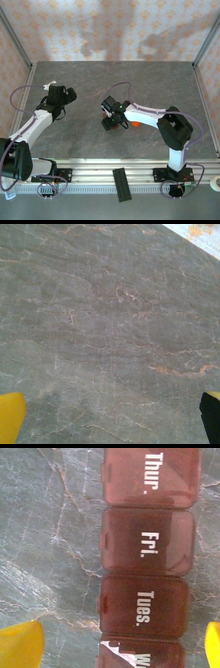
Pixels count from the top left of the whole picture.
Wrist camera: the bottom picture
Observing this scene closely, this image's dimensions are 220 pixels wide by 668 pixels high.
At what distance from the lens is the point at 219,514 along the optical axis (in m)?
0.108

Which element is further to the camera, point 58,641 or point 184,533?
point 58,641

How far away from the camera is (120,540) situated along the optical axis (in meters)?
0.094

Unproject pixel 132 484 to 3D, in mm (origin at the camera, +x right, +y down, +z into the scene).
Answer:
(10, -30, 89)

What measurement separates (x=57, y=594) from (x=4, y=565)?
0.111 ft

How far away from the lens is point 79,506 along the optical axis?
0.116 m

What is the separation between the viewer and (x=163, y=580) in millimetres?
96

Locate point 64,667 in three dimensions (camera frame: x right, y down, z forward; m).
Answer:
(-0.026, 0.064, 0.132)

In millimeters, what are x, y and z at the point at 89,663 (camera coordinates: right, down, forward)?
(-12, 61, 129)

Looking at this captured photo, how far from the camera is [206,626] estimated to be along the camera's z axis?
0.386 feet

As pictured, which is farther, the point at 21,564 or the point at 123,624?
the point at 21,564

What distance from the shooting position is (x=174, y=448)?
0.085 meters

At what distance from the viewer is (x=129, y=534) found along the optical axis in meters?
0.093

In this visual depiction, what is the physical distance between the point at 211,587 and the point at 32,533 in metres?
0.100

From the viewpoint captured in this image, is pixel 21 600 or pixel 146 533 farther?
pixel 21 600

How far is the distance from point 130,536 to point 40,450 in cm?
6.8

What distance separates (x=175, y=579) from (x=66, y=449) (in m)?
0.085

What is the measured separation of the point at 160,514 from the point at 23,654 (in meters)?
0.074

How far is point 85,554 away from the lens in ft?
0.392

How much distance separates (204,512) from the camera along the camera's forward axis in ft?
0.356
